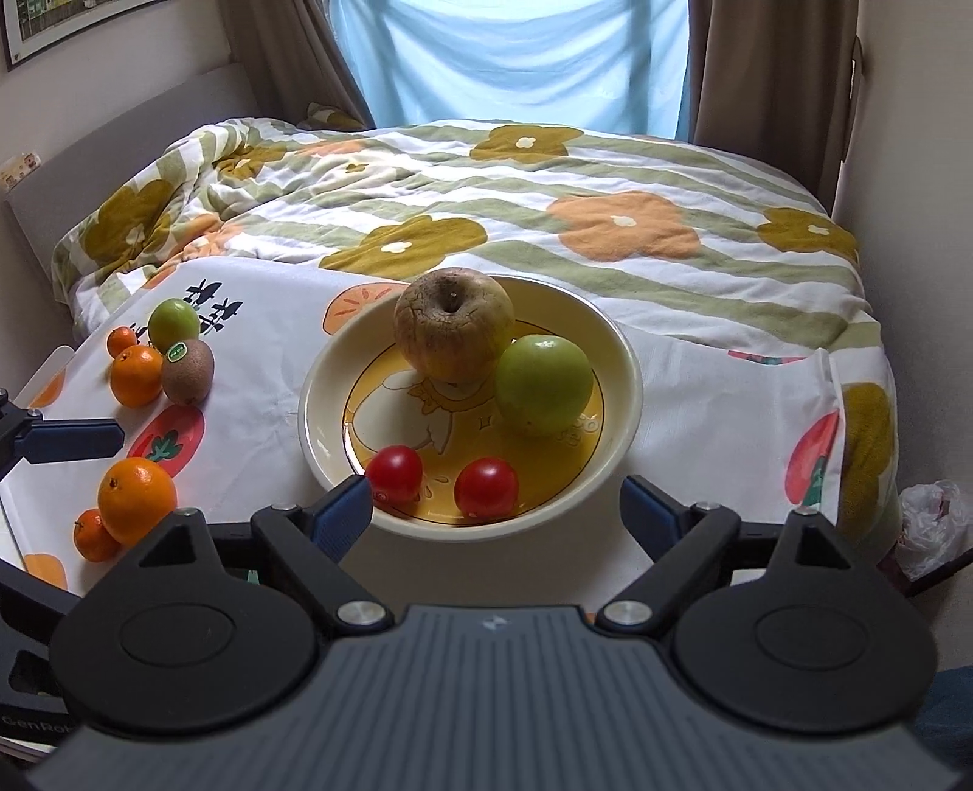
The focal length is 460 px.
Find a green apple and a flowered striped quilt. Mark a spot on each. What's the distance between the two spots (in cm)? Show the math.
Green apple: at (542, 380), depth ≈ 23.2 cm
Flowered striped quilt: at (691, 243), depth ≈ 72.1 cm
Offset in the image plane ≈ 40.0 cm
Depth offset = 72.1 - 23.2 = 48.9 cm
Distance = √(offset in the image plane² + depth offset²) = √(40.0² + 48.9²) = 63.2 cm
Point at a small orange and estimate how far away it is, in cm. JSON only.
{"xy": [137, 369], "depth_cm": 29.3}
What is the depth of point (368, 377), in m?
0.30
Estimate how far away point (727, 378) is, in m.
0.28
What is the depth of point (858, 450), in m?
0.40
